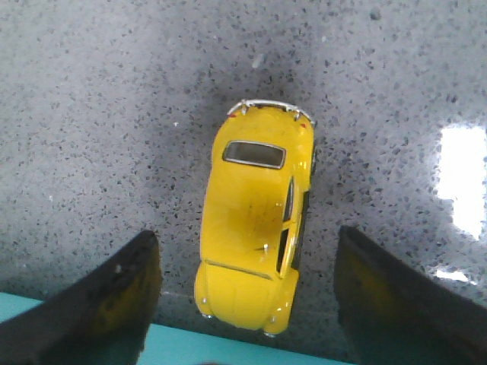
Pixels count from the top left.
The yellow beetle near [259, 182] is located 4 cm from the end effector's fingertips.
